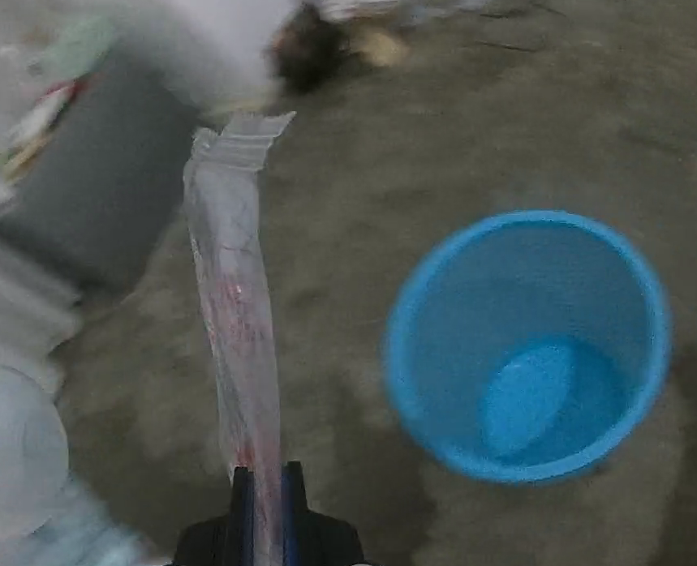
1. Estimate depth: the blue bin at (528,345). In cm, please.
59.5 centimeters
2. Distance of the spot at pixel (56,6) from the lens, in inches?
43.0 inches
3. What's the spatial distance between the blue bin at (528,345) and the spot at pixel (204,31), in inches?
44.6 inches
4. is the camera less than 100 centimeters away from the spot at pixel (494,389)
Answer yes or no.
yes
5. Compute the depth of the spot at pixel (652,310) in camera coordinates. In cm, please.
35.4 centimeters
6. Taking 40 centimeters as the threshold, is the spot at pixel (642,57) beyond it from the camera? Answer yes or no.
yes
